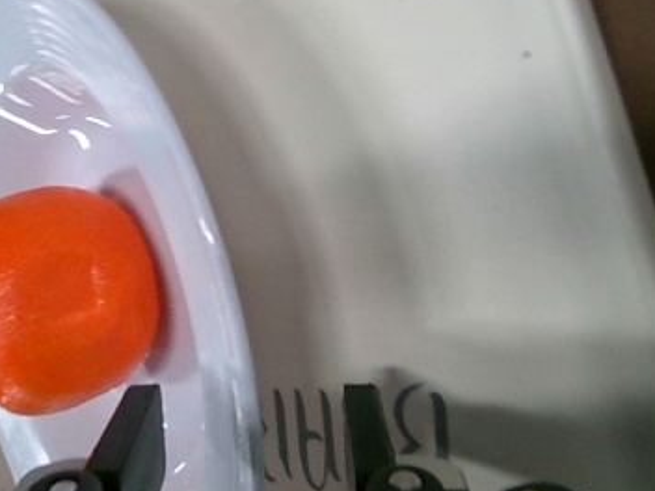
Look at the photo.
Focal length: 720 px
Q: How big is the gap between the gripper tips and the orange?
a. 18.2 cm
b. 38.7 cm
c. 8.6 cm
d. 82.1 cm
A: c
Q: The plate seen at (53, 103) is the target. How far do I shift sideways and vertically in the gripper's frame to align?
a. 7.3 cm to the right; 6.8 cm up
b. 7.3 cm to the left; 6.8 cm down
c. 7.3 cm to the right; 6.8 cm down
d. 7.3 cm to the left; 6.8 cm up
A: d
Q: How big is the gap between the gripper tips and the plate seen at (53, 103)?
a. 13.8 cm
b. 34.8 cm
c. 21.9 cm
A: a
